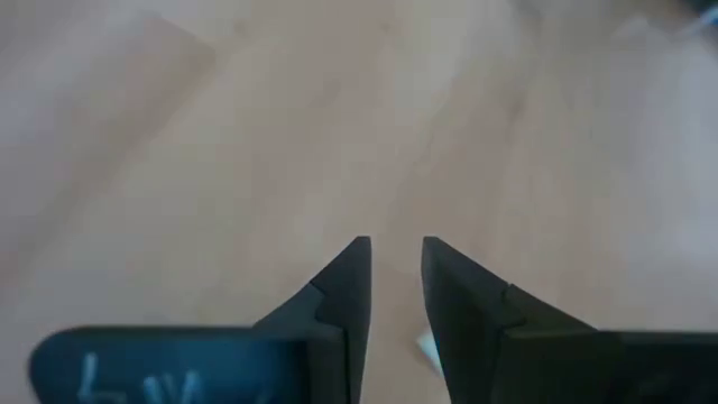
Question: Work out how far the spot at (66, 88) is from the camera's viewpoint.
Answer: Roughly 12.1 cm.

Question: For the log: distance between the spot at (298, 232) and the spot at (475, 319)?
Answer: Roughly 7.9 cm.

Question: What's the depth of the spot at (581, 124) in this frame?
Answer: Roughly 23.0 cm.

